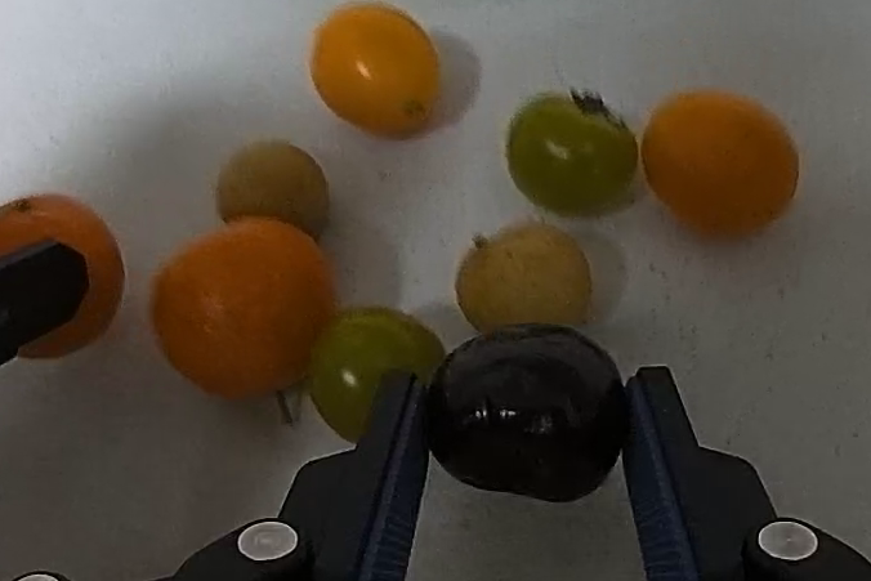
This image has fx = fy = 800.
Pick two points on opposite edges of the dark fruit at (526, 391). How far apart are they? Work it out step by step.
Real span ≈ 2.6 cm
Endpoints: (526, 326), (526, 497)
Apparent span = 497 - 326 = 171 px
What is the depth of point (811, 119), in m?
0.192
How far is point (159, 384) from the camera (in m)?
0.169
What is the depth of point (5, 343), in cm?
11.6
